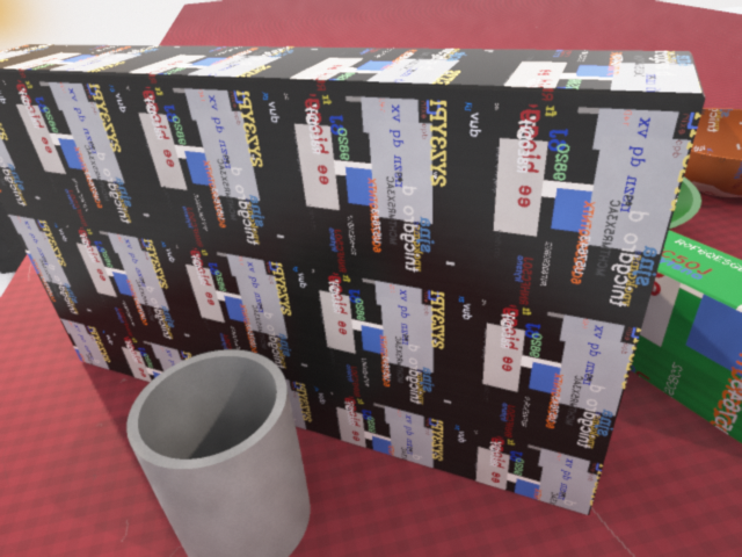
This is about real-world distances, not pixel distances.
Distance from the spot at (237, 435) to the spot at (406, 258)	4 in
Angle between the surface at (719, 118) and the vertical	8 degrees
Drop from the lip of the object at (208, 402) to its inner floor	2 in
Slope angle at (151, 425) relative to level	90 degrees
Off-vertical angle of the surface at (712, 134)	31 degrees
